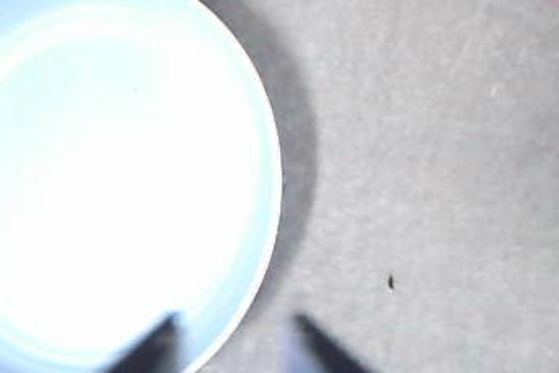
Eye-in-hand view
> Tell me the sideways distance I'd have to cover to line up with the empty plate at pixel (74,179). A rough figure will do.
8 centimeters left, more or less.
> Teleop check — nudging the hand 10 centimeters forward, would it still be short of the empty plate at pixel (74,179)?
Yes
